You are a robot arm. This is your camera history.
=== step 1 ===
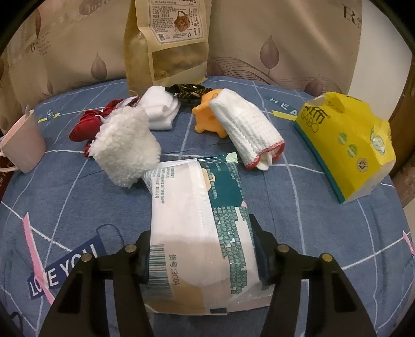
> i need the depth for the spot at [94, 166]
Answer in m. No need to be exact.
Approx. 0.16 metres
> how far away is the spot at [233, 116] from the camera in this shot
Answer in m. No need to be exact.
Approx. 0.14 metres
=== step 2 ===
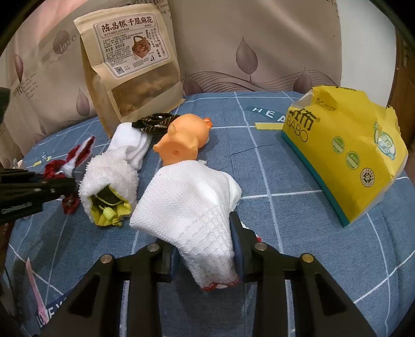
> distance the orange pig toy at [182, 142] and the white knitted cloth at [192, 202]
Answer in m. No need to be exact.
Approx. 0.08 metres
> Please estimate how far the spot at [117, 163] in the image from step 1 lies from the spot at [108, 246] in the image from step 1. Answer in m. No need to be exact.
Approx. 0.07 metres
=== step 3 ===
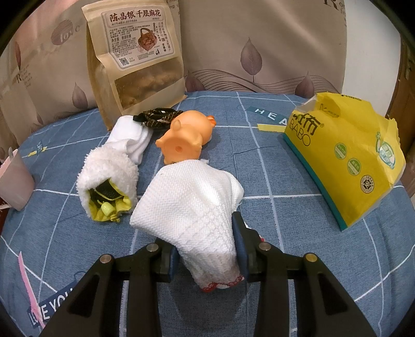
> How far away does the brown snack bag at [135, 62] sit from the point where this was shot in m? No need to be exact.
Approx. 0.18 metres
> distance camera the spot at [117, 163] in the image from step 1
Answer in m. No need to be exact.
Approx. 0.11 metres
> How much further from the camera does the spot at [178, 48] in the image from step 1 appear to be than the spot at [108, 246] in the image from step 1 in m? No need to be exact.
Approx. 0.10 metres
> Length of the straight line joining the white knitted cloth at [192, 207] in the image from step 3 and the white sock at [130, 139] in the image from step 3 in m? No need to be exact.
Approx. 0.13 metres
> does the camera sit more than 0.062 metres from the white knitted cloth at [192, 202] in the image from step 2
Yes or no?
Yes
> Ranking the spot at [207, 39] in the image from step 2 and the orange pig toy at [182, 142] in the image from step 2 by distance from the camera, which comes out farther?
The spot at [207, 39] in the image from step 2
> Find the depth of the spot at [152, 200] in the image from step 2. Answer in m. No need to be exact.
Approx. 0.08 metres
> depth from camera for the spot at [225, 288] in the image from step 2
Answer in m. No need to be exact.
Approx. 0.09 metres
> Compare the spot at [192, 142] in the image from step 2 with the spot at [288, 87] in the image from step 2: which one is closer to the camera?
The spot at [192, 142] in the image from step 2
